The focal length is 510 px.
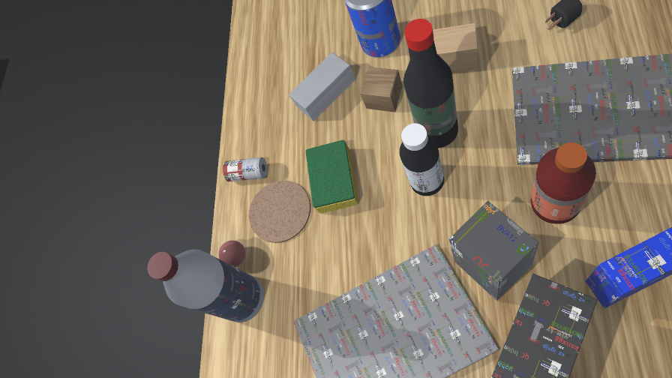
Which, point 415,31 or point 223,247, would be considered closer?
point 415,31

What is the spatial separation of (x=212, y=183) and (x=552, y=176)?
1193 millimetres

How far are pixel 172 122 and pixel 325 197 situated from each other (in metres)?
1.15

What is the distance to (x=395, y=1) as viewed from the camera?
86.7cm

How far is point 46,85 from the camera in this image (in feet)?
6.42

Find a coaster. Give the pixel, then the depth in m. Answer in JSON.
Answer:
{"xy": [279, 211], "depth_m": 0.775}

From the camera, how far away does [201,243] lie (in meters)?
1.52

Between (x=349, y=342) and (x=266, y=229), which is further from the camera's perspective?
(x=266, y=229)

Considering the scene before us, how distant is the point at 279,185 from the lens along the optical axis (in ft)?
2.60

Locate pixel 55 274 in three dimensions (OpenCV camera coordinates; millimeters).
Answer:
(-888, 272, 1622)

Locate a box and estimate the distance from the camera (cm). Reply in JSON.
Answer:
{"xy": [322, 86], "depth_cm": 79.2}

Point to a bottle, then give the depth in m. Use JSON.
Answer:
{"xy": [208, 285], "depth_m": 0.597}

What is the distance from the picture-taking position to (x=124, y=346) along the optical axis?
1.47 metres

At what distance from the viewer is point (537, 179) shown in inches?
23.55

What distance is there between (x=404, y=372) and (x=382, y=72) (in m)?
0.42

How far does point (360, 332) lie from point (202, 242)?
3.119ft

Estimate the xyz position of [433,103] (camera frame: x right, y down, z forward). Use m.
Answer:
(0.121, -0.105, 0.636)

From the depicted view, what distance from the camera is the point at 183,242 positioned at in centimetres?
153.9

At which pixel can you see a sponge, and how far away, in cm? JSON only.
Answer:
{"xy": [331, 177], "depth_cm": 74.1}

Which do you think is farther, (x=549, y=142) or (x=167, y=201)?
(x=167, y=201)

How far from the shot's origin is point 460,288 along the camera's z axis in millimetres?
658
